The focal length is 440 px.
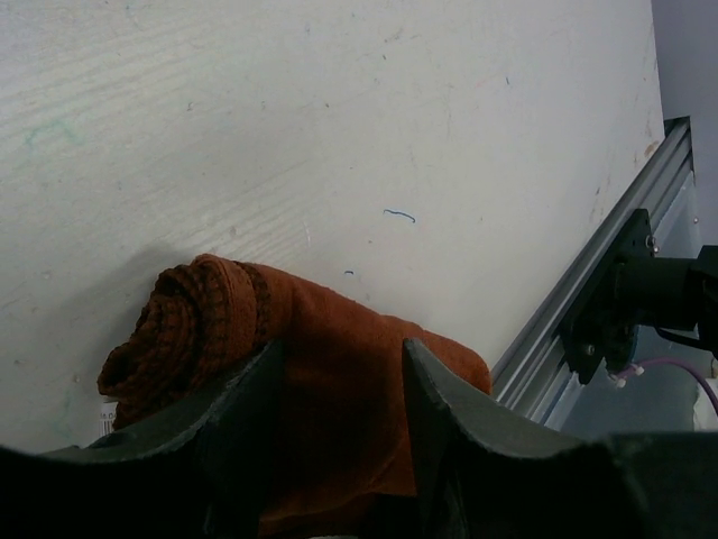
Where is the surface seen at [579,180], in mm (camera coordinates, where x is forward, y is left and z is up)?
(369, -181, 79)

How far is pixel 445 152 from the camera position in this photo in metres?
0.252

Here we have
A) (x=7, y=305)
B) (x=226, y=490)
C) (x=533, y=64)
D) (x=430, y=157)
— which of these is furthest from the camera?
(x=533, y=64)

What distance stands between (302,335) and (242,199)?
62 millimetres

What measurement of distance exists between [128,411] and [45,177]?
2.93 inches

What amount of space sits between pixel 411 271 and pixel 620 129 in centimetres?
32.0

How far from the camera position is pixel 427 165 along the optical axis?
24.2cm

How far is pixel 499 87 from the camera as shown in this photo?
0.928 ft

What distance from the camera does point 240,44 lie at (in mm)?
167

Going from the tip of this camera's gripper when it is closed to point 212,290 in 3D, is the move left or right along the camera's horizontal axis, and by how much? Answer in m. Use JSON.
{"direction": "left", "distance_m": 0.038}

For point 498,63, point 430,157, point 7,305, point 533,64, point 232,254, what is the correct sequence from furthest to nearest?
point 533,64 > point 498,63 > point 430,157 > point 232,254 > point 7,305

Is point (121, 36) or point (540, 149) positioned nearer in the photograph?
point (121, 36)

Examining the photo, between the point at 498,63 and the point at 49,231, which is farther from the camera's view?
the point at 498,63

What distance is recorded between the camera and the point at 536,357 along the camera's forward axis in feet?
1.105

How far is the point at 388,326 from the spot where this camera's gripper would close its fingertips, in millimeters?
23

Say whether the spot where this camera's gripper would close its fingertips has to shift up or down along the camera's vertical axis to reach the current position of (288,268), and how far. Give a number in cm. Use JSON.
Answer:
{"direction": "up", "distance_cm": 2.6}

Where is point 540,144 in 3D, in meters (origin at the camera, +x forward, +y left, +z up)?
(0.322, -0.129, 0.095)

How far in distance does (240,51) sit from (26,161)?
8.4 centimetres

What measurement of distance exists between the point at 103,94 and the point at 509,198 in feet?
0.798

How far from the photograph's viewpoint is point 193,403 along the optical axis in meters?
0.091

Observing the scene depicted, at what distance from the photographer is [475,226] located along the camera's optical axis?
10.83 inches

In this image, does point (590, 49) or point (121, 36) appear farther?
point (590, 49)

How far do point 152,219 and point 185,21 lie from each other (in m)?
0.071

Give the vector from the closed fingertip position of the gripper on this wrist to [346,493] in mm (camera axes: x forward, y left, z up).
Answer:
(4, -1, -53)

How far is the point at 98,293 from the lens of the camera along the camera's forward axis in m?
0.141

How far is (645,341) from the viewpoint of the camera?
19.20 inches

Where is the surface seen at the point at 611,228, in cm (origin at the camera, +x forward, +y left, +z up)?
(41.8, -23.7, 4.3)
